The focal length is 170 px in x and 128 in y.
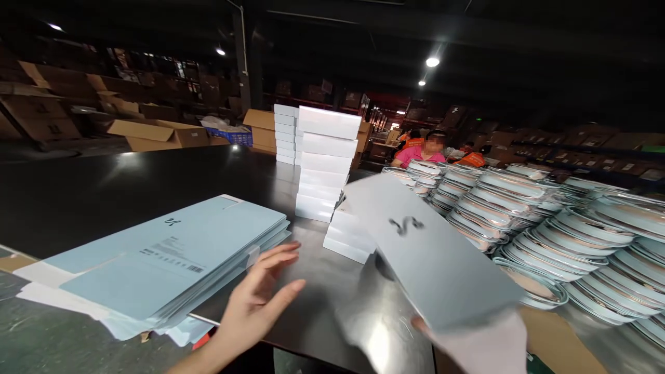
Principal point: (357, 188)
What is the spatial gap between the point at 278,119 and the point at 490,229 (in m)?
1.295

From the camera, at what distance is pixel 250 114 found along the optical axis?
196.4 cm

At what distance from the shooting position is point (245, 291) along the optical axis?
0.592ft

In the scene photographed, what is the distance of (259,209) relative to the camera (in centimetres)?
46.8

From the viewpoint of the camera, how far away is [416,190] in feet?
2.393

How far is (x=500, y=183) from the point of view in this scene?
463 millimetres

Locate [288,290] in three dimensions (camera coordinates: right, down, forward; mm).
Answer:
(-79, 154, 188)

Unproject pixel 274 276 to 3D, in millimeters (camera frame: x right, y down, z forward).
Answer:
(-122, 173, 243)

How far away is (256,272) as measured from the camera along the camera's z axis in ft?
0.631

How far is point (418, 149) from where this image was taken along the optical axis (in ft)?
4.805

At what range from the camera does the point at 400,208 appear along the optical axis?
0.160 meters

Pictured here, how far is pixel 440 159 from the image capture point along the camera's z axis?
4.686ft

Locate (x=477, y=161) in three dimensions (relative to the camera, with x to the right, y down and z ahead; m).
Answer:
(2.297, -0.679, 3.149)
